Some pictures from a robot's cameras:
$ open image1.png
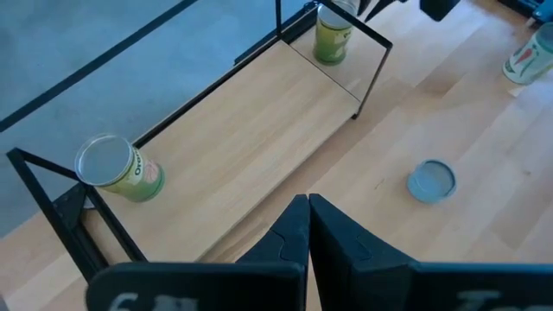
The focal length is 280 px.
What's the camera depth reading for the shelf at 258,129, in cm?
About 45.6 centimetres.
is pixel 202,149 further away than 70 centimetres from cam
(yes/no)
no
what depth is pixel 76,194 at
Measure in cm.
Maybe 44.1 centimetres.
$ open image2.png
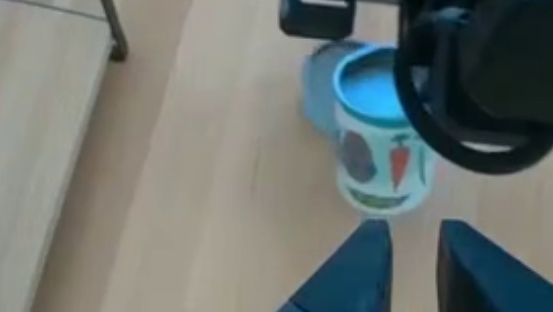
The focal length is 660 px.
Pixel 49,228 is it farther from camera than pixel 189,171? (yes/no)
no
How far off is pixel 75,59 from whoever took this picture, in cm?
Around 42.9 centimetres.
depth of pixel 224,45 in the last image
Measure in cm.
I'd estimate 49.0 centimetres.
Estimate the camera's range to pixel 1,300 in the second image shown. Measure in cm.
About 38.4 centimetres from the camera.
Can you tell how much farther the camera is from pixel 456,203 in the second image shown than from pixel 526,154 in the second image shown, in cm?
That's about 22.5 centimetres.
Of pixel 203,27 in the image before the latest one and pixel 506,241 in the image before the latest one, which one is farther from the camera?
My answer is pixel 203,27 in the image before the latest one.
